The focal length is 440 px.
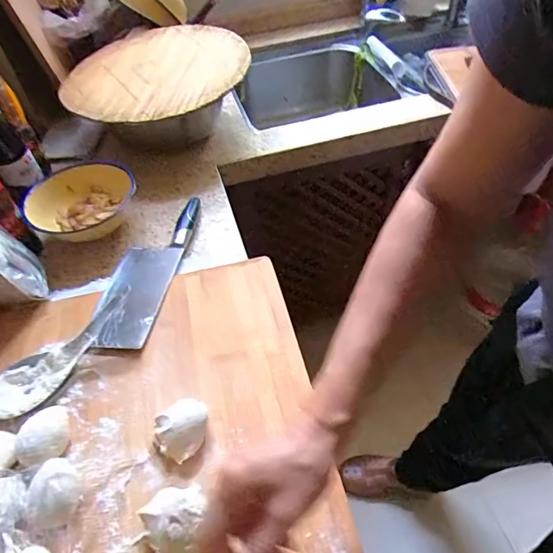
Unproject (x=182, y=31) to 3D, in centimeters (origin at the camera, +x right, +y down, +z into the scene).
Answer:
(-19.1, -49.8, 89.2)

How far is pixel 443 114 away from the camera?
893mm

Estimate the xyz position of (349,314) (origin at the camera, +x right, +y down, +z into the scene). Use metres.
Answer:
(0.062, 0.032, 0.370)

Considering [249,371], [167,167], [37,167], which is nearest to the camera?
[249,371]

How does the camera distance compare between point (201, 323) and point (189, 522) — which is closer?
point (189, 522)

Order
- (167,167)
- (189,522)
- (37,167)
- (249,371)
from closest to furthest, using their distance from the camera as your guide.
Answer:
(189,522) < (249,371) < (37,167) < (167,167)

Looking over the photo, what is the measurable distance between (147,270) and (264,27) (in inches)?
30.52

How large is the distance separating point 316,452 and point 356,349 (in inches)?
3.33

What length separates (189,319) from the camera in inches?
23.07

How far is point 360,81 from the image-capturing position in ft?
3.900

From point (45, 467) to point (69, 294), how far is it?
0.263 m

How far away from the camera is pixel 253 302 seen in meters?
0.607

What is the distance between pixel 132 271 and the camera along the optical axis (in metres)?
0.646

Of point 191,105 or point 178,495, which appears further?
point 191,105

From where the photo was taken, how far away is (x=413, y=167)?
0.934 meters

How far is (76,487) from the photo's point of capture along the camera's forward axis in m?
0.439

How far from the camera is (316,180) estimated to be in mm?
914

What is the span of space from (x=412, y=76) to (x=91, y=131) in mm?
718

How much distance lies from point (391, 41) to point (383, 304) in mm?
1014

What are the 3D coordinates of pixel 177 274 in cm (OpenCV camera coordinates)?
(-14.4, -0.3, 63.9)

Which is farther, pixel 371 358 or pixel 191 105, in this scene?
pixel 191 105

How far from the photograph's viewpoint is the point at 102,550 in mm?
419

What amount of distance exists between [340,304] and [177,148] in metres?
0.492
